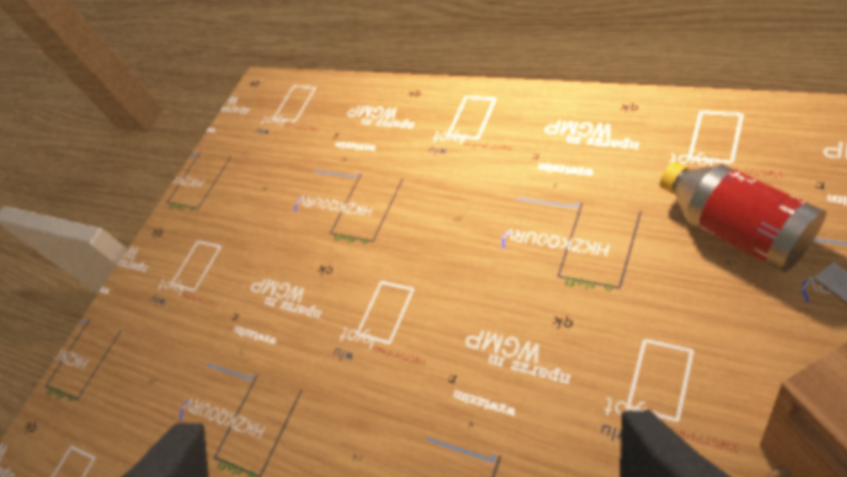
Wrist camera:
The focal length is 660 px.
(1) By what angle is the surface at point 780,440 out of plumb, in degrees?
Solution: 0 degrees
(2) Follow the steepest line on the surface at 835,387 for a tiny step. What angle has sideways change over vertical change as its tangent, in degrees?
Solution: 90 degrees
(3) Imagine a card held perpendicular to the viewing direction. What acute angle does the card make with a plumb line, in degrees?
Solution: 52 degrees
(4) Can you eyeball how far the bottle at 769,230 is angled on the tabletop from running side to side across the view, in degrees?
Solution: 47 degrees
